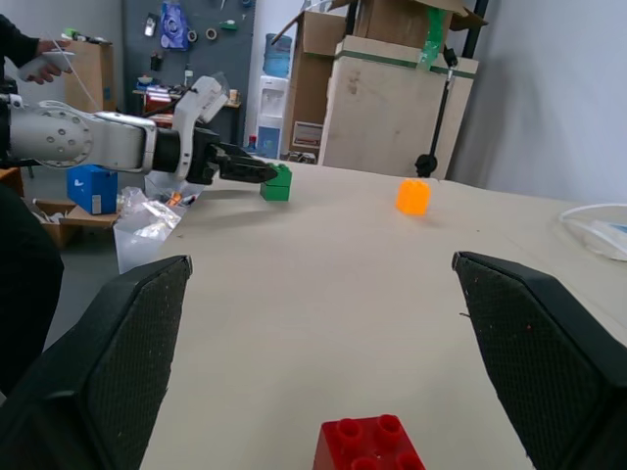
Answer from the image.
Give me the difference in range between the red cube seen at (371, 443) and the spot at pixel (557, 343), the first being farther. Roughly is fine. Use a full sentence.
The difference in camera distance, the red cube seen at (371, 443) minus the spot at pixel (557, 343), is 7 cm.

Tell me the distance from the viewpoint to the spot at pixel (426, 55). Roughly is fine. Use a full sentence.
From the lens, the spot at pixel (426, 55) is about 118 cm away.

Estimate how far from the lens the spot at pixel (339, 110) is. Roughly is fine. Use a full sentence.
The estimated depth of the spot at pixel (339, 110) from the camera is 125 cm.

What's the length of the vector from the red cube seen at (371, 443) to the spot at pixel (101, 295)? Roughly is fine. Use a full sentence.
distance from the red cube seen at (371, 443) to the spot at pixel (101, 295) is roughly 11 cm

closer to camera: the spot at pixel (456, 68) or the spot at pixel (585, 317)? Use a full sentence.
Checking the spot at pixel (456, 68) against the spot at pixel (585, 317), the one with less depth is the spot at pixel (585, 317).

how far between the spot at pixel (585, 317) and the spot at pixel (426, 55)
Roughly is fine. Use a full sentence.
distance from the spot at pixel (585, 317) to the spot at pixel (426, 55) is roughly 129 cm

